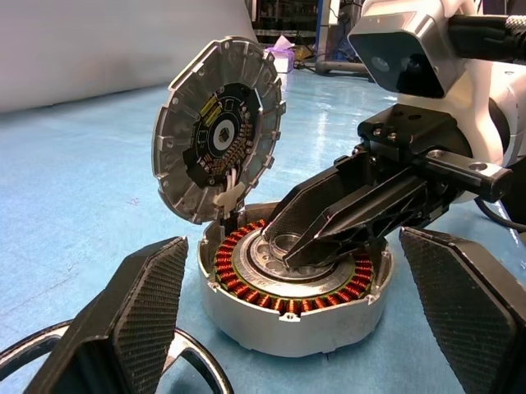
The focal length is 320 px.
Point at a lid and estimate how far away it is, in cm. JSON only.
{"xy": [216, 133], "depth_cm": 15.6}
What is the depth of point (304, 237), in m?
0.147
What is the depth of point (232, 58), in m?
0.140
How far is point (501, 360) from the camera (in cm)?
6.3
